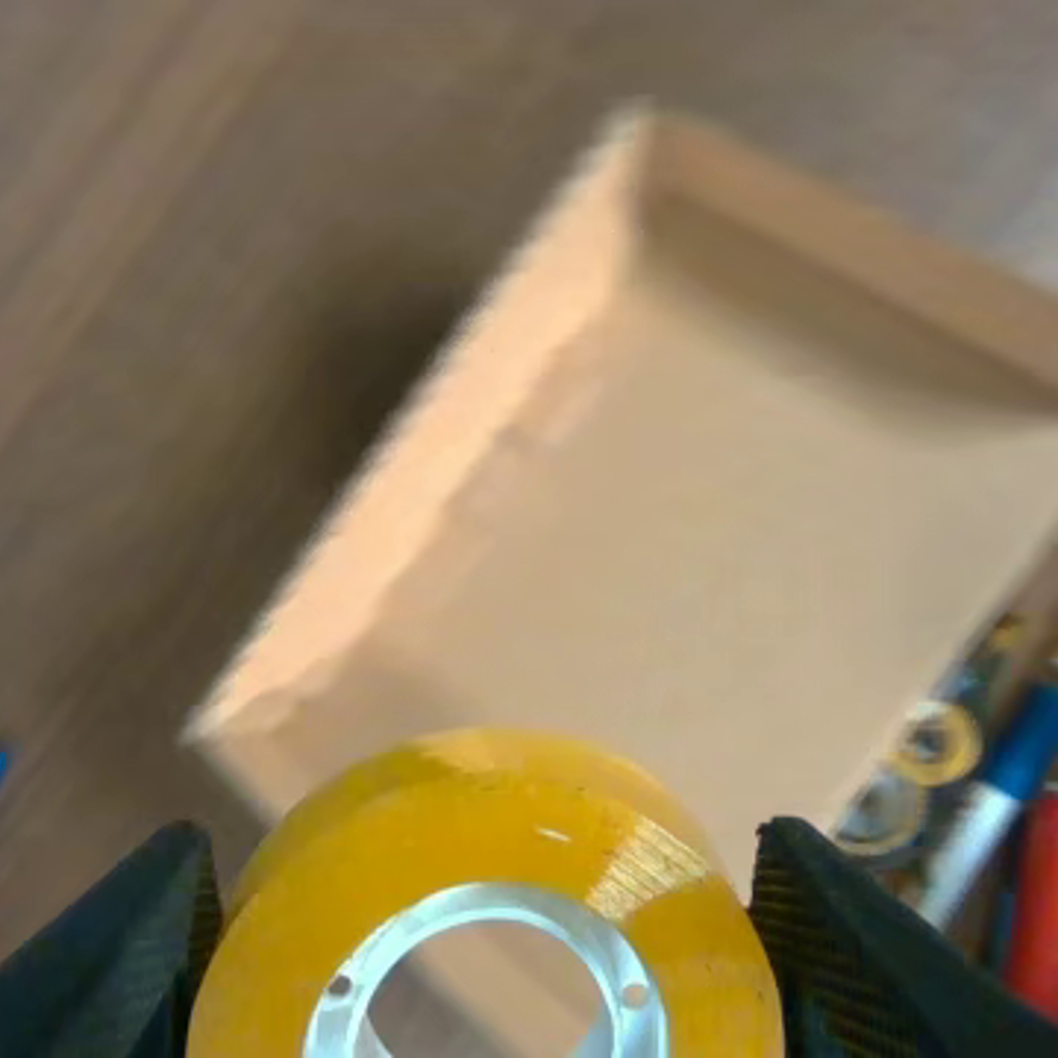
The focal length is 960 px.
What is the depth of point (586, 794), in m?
0.080
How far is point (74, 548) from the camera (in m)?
0.364
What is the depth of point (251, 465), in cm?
35.6
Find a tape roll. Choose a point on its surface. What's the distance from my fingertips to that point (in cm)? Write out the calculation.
Where the fingertips would meet: at (485, 869), depth ~ 9.5 cm
Tape roll: at (489, 824), depth ~ 7.9 cm
Forward = object depth - fingertip depth = 7.9 - 9.5 = -1.6 cm
Right of the fingertips ~ 0.0 cm
Down from the fingertips ~ -0.9 cm
Straight-line distance = sqrt(forward**2 + right**2 + down**2) = sqrt((-1.6)**2 + 0.0**2 + (-0.9)**2) = 1.8 cm
